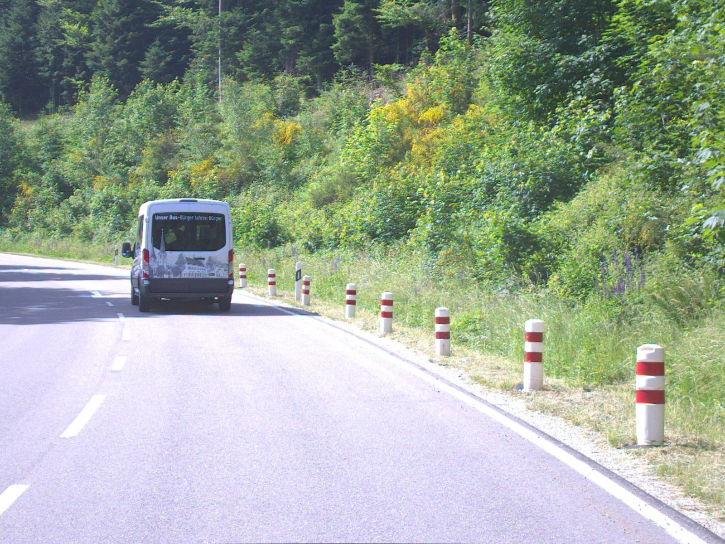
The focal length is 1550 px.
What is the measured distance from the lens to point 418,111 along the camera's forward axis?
71.7 m

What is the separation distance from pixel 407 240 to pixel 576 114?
12791mm

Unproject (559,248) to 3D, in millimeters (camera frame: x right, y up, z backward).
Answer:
(3852, 454, -30421)

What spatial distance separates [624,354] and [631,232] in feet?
21.6

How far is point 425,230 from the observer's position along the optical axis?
46269 mm

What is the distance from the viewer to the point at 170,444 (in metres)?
11.9

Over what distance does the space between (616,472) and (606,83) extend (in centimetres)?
2867

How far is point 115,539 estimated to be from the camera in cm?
812

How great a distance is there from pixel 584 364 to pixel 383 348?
3.82 m

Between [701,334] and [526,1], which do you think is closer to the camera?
[701,334]

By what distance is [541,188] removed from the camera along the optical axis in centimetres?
3435

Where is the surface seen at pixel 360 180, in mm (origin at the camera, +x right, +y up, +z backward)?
(-98, 4029, -68724)

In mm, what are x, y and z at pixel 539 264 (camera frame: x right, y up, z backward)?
(3415, 144, -30018)

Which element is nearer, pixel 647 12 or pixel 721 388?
pixel 721 388

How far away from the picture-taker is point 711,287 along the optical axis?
64.0 feet

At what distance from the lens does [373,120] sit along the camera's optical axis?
74.5 metres

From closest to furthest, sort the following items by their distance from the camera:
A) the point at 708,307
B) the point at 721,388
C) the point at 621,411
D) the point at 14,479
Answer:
the point at 14,479 → the point at 621,411 → the point at 721,388 → the point at 708,307

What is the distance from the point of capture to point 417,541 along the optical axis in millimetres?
8072

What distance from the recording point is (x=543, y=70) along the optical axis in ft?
132

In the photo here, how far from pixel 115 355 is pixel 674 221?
28.5 ft

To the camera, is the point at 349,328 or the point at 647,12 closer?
the point at 349,328

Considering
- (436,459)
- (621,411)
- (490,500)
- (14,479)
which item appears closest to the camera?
(490,500)

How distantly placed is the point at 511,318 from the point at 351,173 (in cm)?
4290
